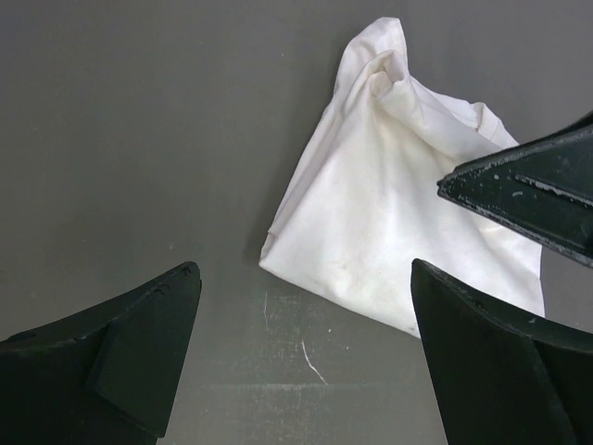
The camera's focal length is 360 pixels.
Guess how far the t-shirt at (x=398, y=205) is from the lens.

About 261 millimetres.

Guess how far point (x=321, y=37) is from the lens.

About 309 millimetres.

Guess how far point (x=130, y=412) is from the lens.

About 90 millimetres.

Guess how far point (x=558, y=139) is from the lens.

About 163 millimetres.

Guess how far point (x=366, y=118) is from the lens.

About 253 millimetres.

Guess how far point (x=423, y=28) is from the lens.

About 357 millimetres.

